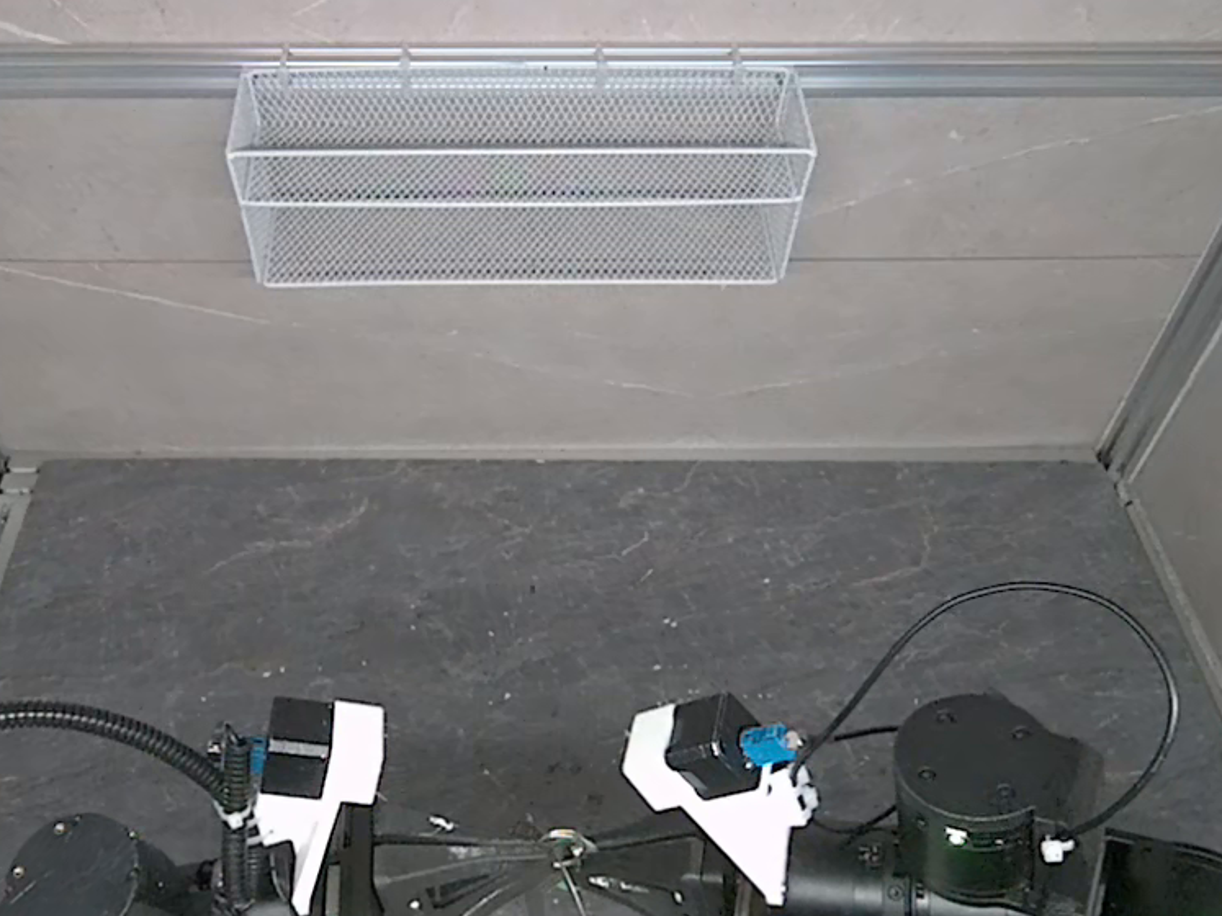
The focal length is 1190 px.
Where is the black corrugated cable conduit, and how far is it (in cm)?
(13, 715), 42.8 cm
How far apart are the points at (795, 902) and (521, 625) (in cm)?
62.0
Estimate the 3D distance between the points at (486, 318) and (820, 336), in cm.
32.2
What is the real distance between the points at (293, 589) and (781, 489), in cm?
49.8
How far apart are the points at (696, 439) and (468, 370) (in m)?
0.256
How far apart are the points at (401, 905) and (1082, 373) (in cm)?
98.2
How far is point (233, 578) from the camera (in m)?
1.141
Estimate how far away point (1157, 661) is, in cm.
108.1
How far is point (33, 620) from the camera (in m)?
1.107
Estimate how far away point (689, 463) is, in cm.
122.8
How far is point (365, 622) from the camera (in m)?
1.103
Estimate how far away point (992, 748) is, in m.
0.435
